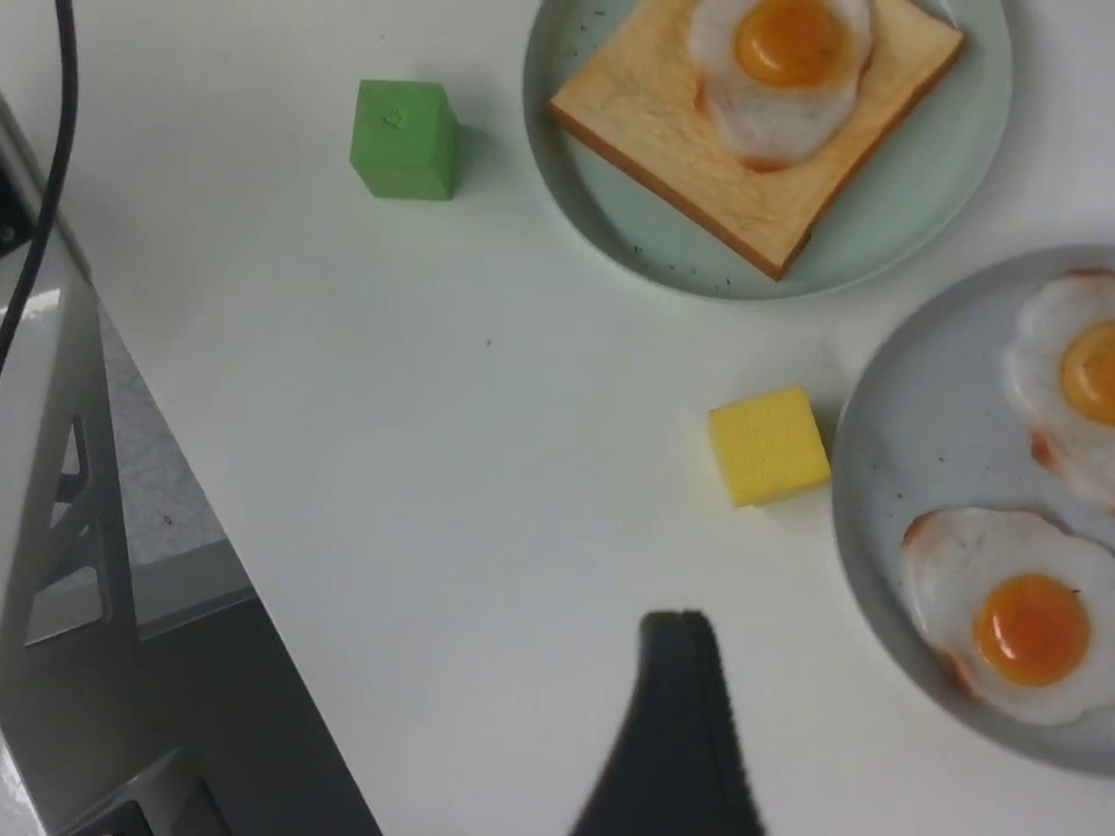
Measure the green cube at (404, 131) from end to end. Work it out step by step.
Real size ~ 4.6 cm
Edges: (401, 197), (407, 81)
Size in pixels = sqrt((407 - 401)**2 + (197 - 81)**2) = 116 px
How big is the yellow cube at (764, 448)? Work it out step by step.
Real size ~ 3.7 cm
Edges: (717, 463), (818, 431)
Size in pixels = sqrt((818 - 717)**2 + (463 - 431)**2) = 106 px
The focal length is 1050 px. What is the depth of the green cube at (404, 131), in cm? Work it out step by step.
Distance from the camera = focal length * real size / size in pixels = 1050 * 4.6 / 116 = 41.6 cm
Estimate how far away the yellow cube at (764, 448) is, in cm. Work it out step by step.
Distance from the camera = focal length * real size / size in pixels = 1050 * 3.7 / 106 = 36.7 cm
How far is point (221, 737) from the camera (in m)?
0.635
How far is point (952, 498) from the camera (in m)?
0.391
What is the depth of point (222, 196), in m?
0.462
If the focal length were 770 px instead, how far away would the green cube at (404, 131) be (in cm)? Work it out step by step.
Distance from the camera = focal length * real size / size in pixels = 770 * 4.6 / 116 = 30.5 cm
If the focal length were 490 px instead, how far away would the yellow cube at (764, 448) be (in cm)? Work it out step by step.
Distance from the camera = focal length * real size / size in pixels = 490 * 3.7 / 106 = 17.1 cm
